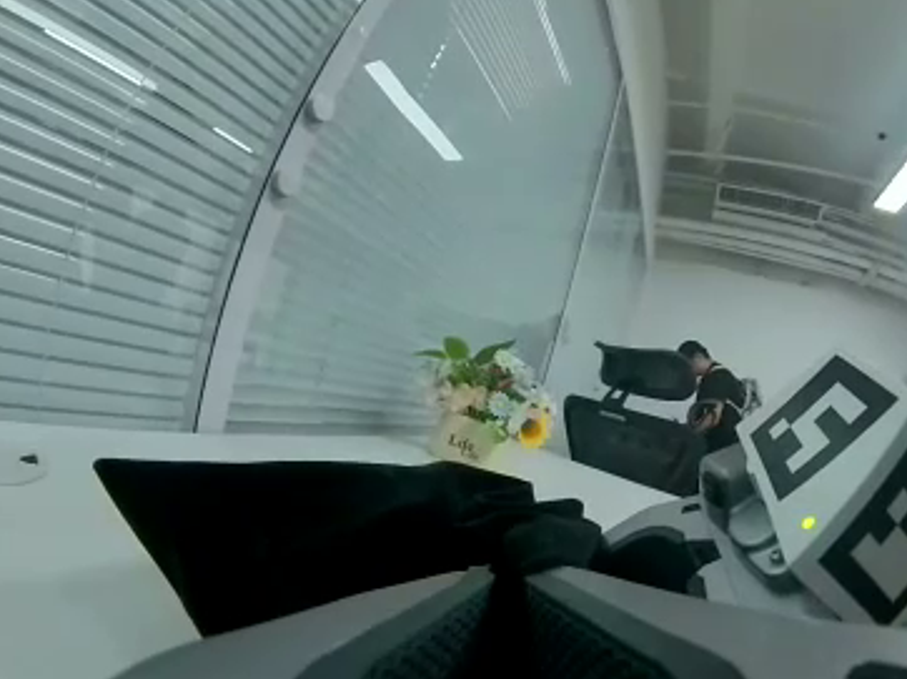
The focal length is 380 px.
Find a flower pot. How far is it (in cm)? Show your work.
Pixel: (467, 442)
Endpoints: (435, 431), (499, 452)
Size in pixels = sqrt((499 - 435)**2 + (452 - 431)**2) = 67 px
Physical size ~ 10.6 cm
Distance = focal length * physical size / size in pixels = 380 * 10.6 / 67 = 60.1 cm
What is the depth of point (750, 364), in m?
2.961
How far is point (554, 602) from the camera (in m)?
0.088
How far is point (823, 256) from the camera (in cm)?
251.5
